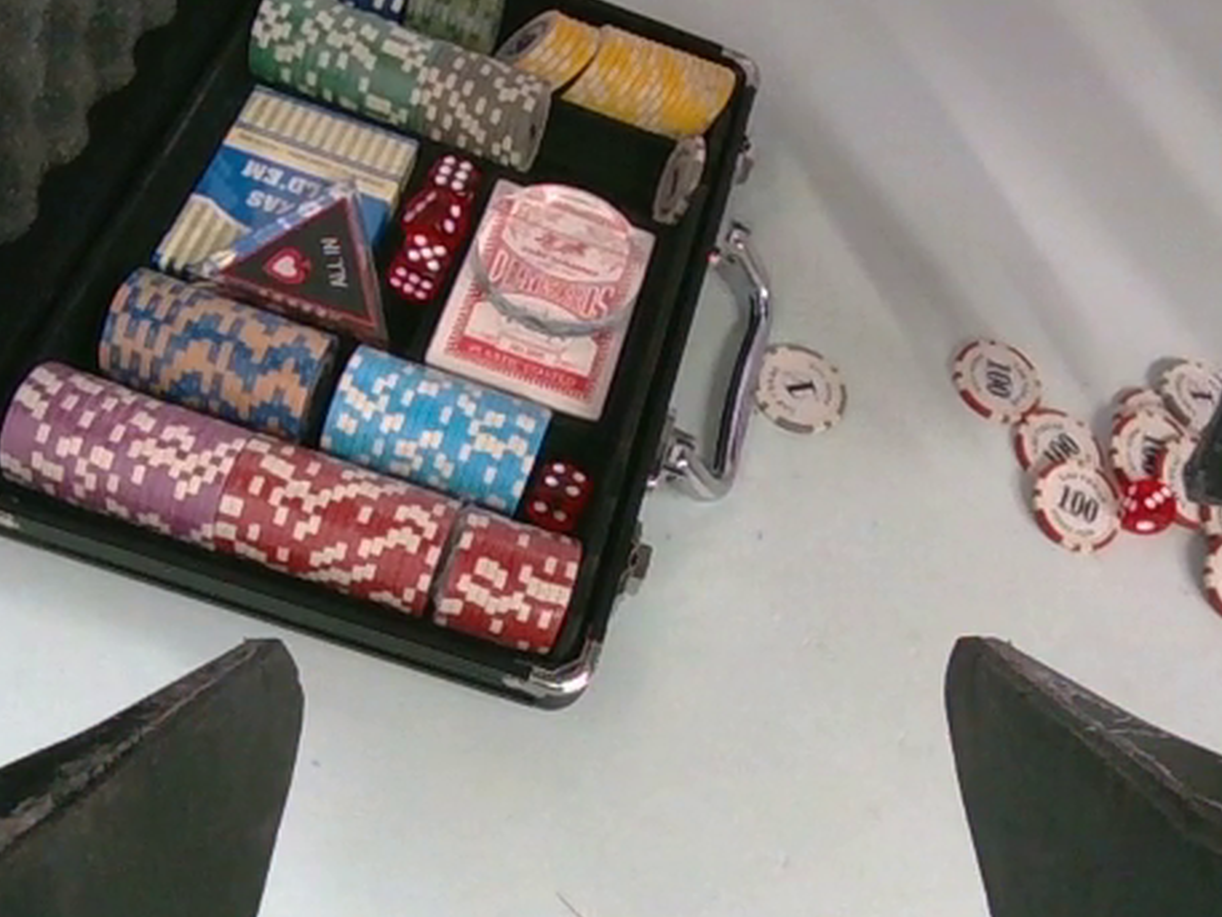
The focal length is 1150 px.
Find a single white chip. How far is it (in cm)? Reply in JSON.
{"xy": [798, 388], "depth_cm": 46.6}
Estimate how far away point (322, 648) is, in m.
0.378
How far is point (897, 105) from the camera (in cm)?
55.2
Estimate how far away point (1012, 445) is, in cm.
48.1
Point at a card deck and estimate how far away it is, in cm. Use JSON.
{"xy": [544, 290], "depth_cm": 42.3}
